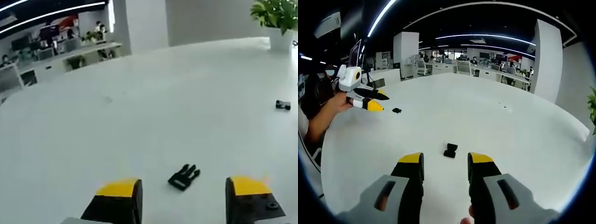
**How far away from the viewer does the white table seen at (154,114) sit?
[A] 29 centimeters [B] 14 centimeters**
A

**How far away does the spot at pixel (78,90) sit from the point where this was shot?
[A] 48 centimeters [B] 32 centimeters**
A

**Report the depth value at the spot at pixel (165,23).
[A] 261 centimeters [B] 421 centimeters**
A

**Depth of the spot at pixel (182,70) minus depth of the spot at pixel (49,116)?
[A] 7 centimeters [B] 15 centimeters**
B

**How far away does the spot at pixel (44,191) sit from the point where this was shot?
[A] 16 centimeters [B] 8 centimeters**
A

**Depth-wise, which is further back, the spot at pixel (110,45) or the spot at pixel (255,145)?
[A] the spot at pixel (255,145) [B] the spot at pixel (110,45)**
B

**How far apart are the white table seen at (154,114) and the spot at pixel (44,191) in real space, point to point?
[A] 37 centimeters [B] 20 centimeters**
B

